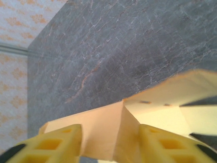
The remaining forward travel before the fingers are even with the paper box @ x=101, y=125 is 9mm.
